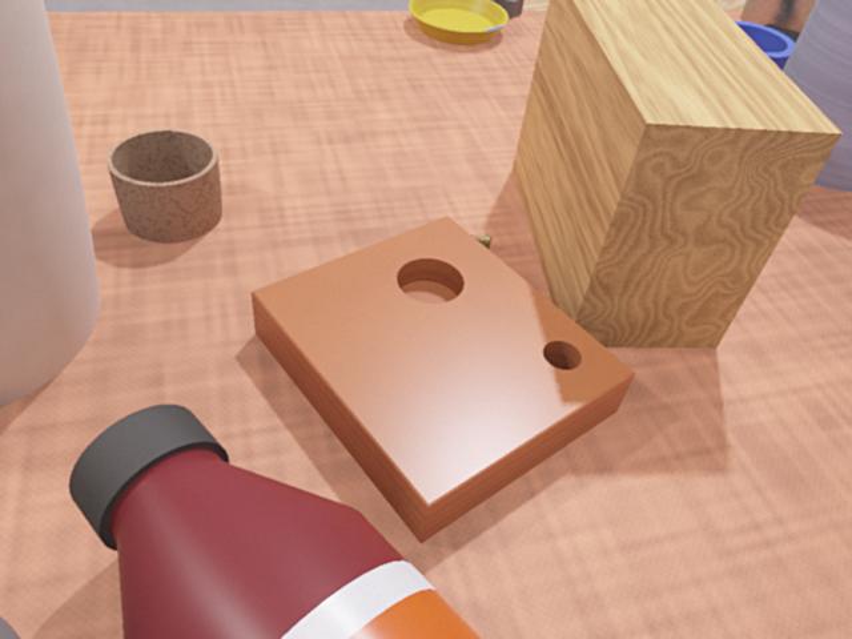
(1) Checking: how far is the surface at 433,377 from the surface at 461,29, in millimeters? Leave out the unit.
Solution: 279
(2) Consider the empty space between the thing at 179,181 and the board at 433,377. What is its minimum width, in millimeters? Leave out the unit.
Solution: 52
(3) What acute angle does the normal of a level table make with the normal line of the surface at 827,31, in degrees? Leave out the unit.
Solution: 90
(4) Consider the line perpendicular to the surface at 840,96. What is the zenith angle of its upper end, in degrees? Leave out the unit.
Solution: 90
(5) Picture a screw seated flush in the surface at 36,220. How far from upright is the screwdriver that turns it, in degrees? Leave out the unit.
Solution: 86
